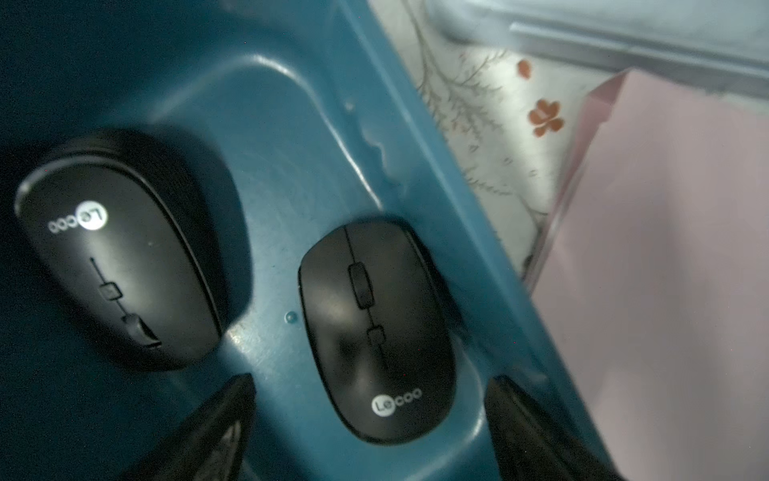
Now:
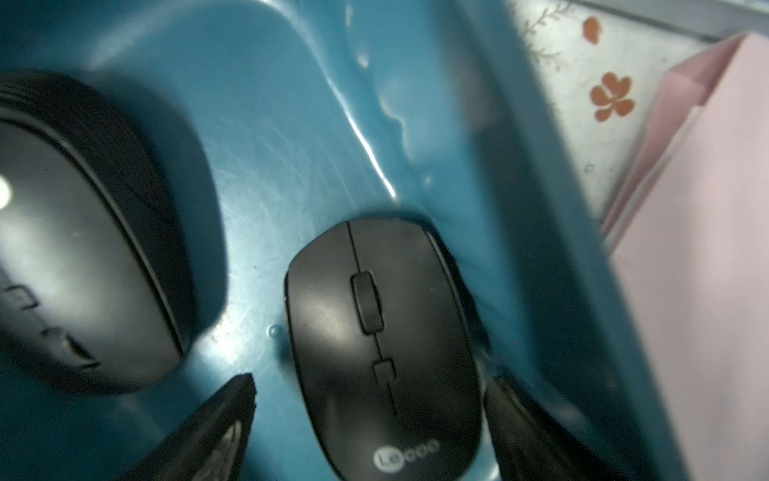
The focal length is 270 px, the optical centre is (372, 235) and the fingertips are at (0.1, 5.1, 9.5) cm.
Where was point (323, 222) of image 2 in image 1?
[325, 228]
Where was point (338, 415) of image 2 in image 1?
[343, 373]
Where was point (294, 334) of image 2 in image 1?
[307, 312]
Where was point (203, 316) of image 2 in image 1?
[234, 307]
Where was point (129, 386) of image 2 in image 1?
[181, 362]
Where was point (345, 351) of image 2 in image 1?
[346, 322]
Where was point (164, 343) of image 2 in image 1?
[208, 326]
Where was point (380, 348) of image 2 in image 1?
[372, 318]
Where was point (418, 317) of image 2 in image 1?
[401, 294]
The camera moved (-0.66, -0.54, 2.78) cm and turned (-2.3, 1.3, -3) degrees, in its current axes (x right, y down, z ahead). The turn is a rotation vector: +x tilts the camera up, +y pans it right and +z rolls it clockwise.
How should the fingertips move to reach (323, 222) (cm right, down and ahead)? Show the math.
Match in image 1: (325, 228)
Lens distortion: small
Corrected for the turn = (325, 228) rotated by (2.3, -1.3, 3) degrees = (319, 214)
Shift in y = 214 - 222 = -8 px, too small to triangulate
Depth ≈ 10.4 cm
Right of the camera = (x - centre x) × depth / focal length = (323 - 372) × 10.4 / 270 = -1.9 cm
Down from the camera = (y - centre y) × depth / focal length = (222 - 235) × 10.4 / 270 = -0.5 cm
From the fingertips = (right, down, depth) - fingertips = (-1.9, -0.5, 10.4) - (0.1, 5.1, 9.5) = (-2.0, -5.6, 0.9) cm
Between the fingers? no
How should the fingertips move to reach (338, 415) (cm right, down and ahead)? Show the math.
Match in image 1: (343, 373)
Lens distortion: small
Corrected for the turn = (343, 373) rotated by (2.3, -1.3, 3) degrees = (331, 358)
Shift in y = 358 - 415 = -57 px
Pixels from centre = 358 - 235 = 123 px
Depth = (focal length × move down - pixels from centre × move ahead) / shift = (270 × (-0.54) - 123 × 2.78) / (-57) = (-145.8 - 341.94) / (-57) = -487.74 / (-57) = 8.6 cm
Right of the camera ≈ -1.1 cm
Down from the camera ≈ 5.3 cm
From the fingertips = (right, down, depth) - fingertips = (-1.1, 5.3, 8.6) - (0.1, 5.1, 9.5) = (-1.2, 0.2, -0.9) cm
Between the fingers? yes
